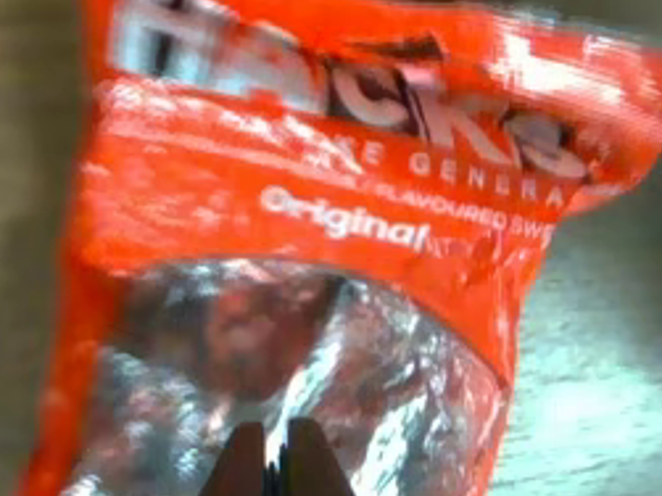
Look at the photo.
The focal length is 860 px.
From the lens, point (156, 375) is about 17 cm away.
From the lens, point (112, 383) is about 17 cm away.
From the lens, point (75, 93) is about 17 cm away.
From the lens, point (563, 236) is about 21 cm away.
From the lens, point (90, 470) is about 18 cm away.
